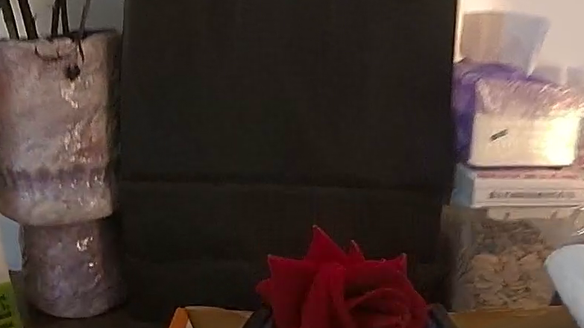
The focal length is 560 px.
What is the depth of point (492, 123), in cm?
40.4
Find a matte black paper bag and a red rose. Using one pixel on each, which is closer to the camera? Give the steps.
Matte black paper bag: at (288, 60), depth: about 40.3 cm
Red rose: at (350, 320), depth: about 12.9 cm
Comparison: 12.9 < 40.3
Closer: red rose
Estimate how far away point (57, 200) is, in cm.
39.6
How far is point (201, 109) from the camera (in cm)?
40.6
